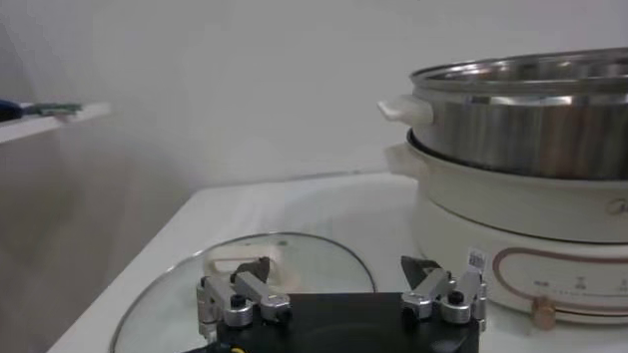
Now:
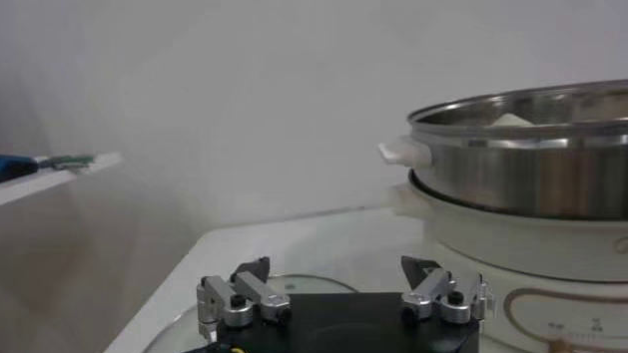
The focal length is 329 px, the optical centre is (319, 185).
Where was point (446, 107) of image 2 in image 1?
[451, 69]
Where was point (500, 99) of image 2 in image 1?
[506, 63]
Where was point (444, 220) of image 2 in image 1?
[440, 180]
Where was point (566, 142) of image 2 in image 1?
[570, 99]
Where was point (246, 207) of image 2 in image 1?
[239, 167]
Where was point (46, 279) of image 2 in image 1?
[37, 231]
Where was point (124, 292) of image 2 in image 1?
[116, 247]
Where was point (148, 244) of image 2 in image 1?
[140, 200]
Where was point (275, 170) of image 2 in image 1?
[270, 129]
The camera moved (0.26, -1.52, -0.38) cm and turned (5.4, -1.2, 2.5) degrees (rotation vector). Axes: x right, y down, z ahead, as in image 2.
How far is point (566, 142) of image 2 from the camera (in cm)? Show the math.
In image 1: (570, 99)
Lens distortion: small
Corrected for the turn = (570, 99) rotated by (-5.4, 1.2, -2.5) degrees = (572, 119)
Shift in y = 119 - 142 = -23 px
Pixels from centre = 119 - 185 = -66 px
Depth = (focal length × move down - pixels from centre × move ahead) / shift = (329 × (-1.52) - (-66) × (-0.38)) / (-23) = (-500.08 - 25.08) / (-23) = -525.16 / (-23) = 22.8 cm
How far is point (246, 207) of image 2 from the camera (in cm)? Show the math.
In image 1: (239, 167)
Lens distortion: small
Corrected for the turn = (239, 167) rotated by (-5.4, 1.2, -2.5) degrees = (246, 201)
Shift in y = 201 - 207 = -6 px, too small to triangulate
Depth by eye ≈ 72.7 cm
